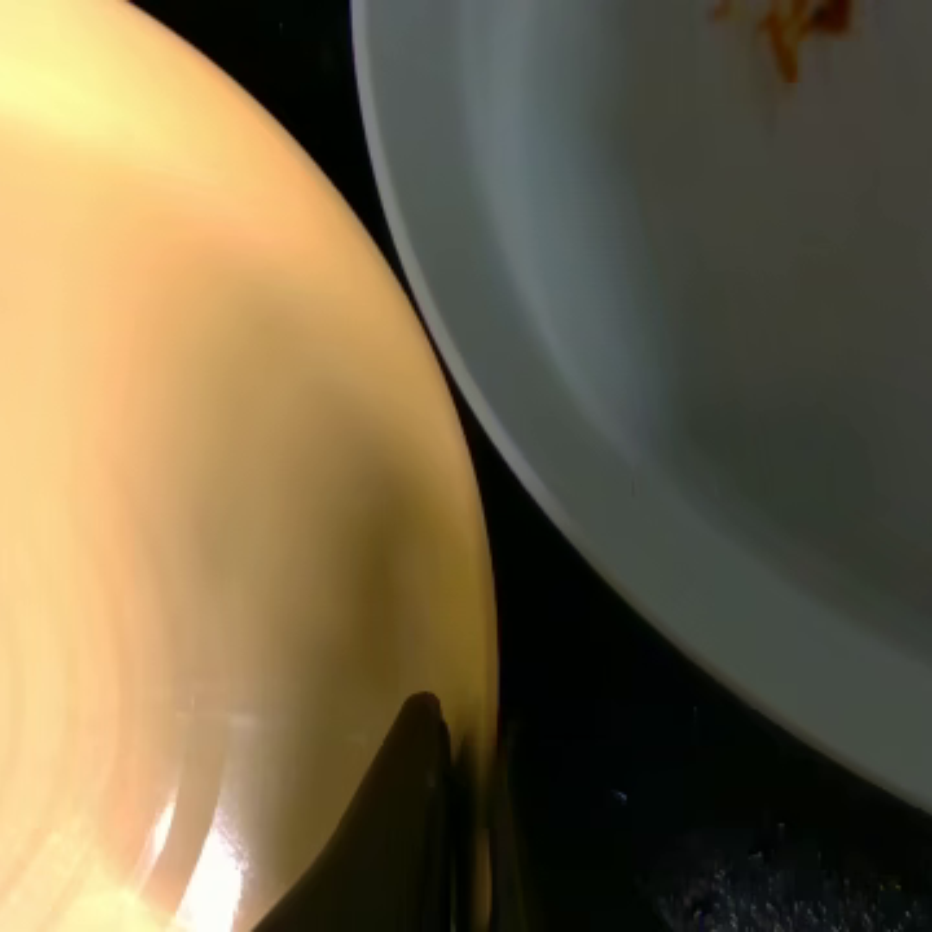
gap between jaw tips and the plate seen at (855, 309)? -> 0.070 m from the fingertips.
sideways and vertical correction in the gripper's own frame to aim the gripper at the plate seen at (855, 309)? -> Move the gripper 0.046 m right and 0.047 m up.
